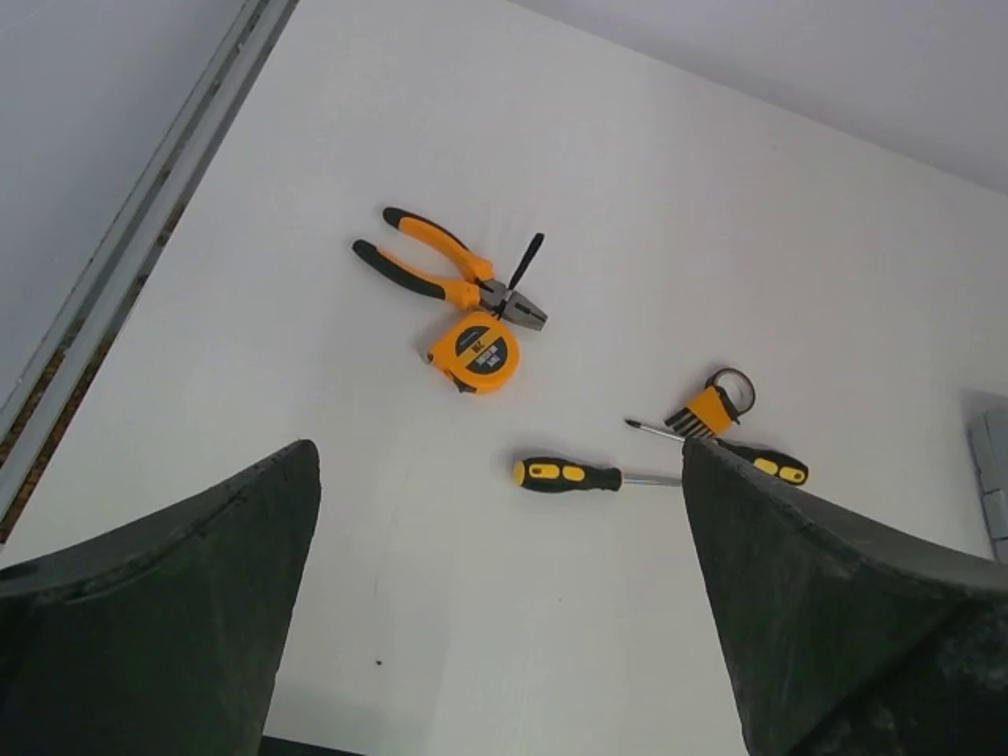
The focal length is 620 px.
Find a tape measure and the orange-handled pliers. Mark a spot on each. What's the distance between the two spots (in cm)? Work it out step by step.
Tape measure: pixel (478, 355), depth ≈ 46.5 cm
Orange-handled pliers: pixel (478, 290), depth ≈ 48.9 cm
Gap in the image plane ≈ 5.2 cm
Depth gap = 48.9 − 46.5 = 2.4 cm
Straight-line distance = √(gap in the image plane² + depth gap²) = √(5.2² + 2.4²) = 5.7 cm
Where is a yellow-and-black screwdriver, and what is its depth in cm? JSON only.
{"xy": [537, 473], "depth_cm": 43.8}
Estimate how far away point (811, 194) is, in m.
0.66
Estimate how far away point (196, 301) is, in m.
0.45
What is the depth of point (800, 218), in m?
0.64
